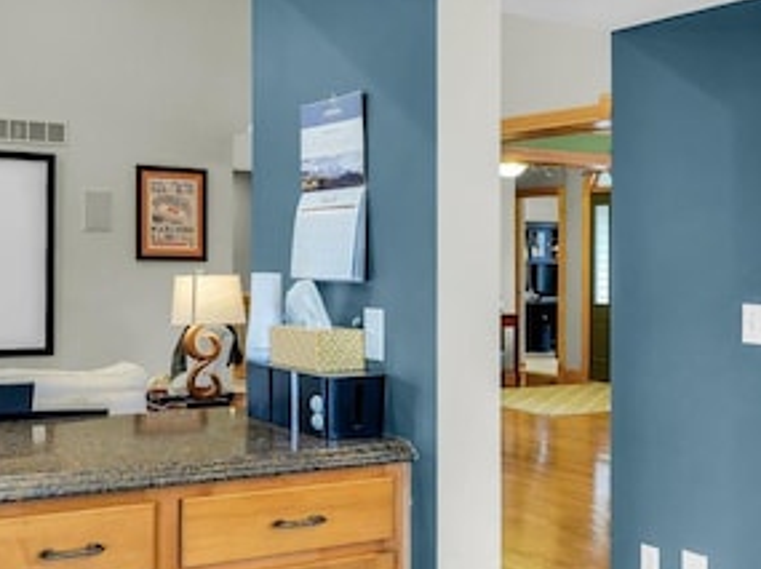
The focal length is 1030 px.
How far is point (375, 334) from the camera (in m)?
2.426
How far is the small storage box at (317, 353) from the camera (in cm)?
234.8
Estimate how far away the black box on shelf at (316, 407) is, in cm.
230.9
